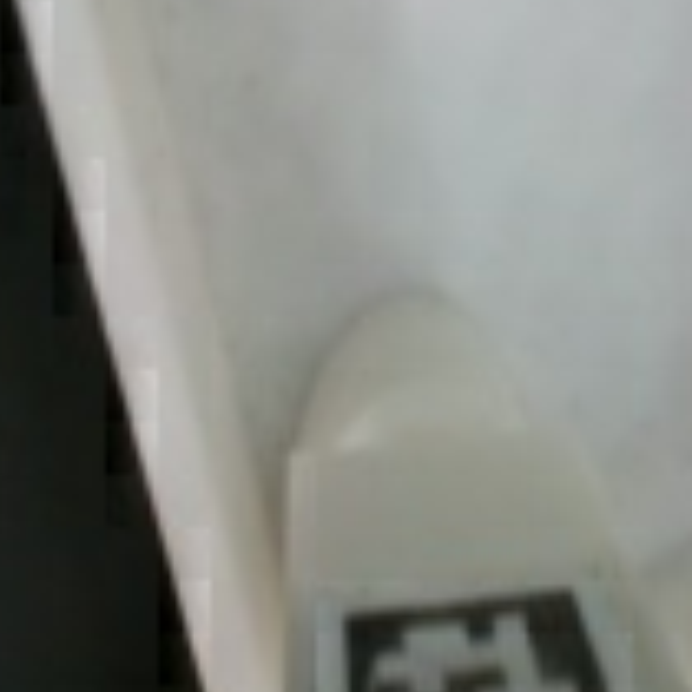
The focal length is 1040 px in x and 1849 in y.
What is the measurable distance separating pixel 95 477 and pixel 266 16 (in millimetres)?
43

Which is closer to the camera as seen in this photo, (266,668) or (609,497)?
(266,668)

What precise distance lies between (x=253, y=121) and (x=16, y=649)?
2.12 inches

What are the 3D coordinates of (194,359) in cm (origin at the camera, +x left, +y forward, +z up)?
(1.7, 12.2, -0.1)

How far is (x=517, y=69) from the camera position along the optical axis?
0.137m

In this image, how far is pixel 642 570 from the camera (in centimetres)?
14.7

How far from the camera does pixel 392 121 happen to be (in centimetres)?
13.8

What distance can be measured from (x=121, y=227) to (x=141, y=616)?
4.6 centimetres

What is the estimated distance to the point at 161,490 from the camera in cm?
11.7

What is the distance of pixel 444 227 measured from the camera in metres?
0.140

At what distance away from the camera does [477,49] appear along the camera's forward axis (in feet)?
0.448

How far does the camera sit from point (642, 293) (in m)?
0.142

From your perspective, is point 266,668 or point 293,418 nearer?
point 266,668

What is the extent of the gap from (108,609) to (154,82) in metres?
0.043

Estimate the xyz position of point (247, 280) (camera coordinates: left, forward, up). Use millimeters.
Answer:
(13, 141, 5)

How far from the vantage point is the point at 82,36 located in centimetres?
11.0

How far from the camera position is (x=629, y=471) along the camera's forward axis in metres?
0.145

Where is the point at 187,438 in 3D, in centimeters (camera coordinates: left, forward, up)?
(1.7, 11.6, -0.6)

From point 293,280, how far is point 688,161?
5.4 cm
